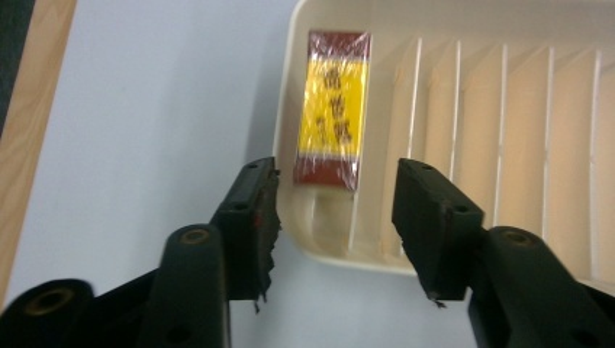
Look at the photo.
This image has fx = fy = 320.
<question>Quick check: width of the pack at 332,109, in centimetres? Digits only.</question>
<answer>2.2</answer>
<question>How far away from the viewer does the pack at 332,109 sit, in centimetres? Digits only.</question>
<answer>11.7</answer>
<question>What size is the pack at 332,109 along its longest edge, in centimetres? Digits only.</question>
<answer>5.9</answer>
